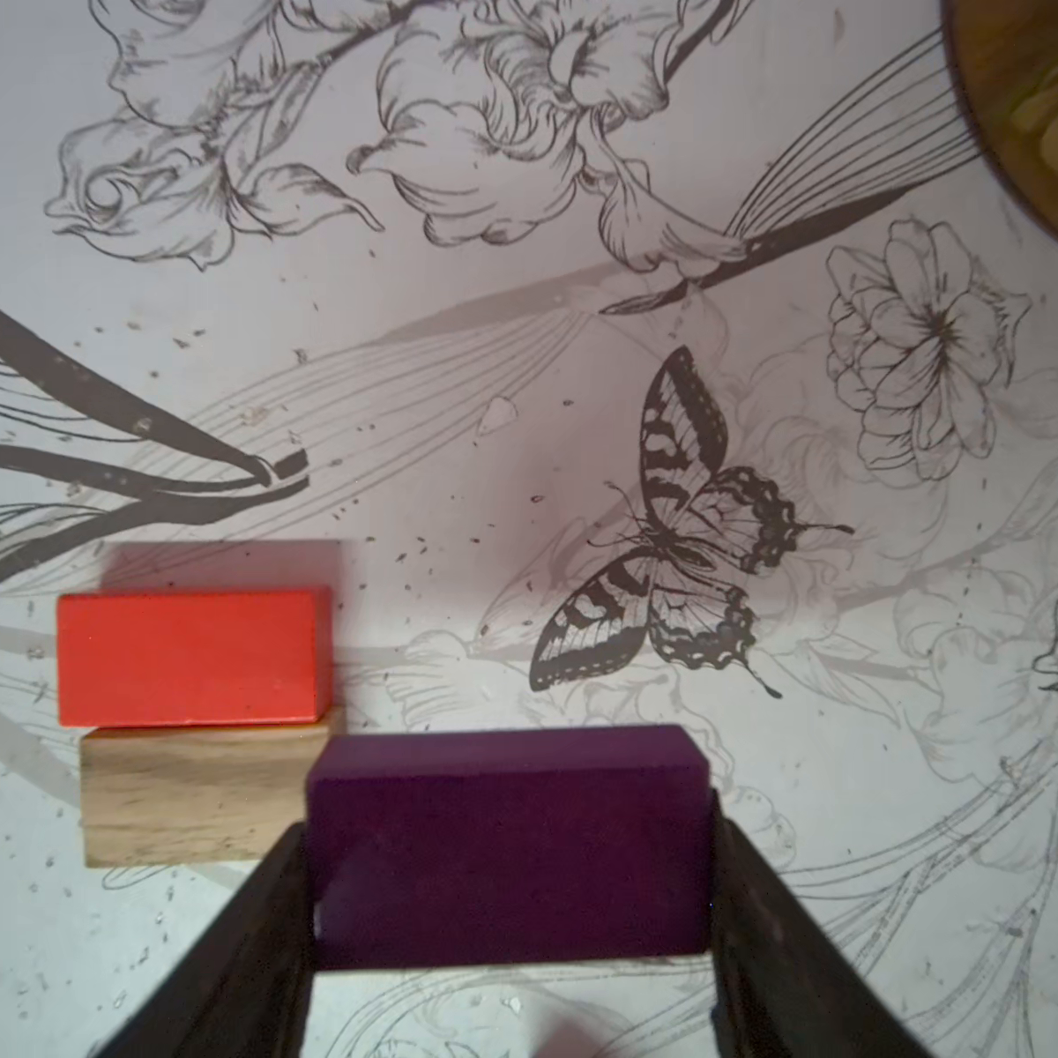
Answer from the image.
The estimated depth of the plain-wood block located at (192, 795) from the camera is 0.142 metres.
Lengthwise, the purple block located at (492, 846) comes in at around 0.059 metres.
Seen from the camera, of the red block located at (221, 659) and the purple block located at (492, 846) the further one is the red block.
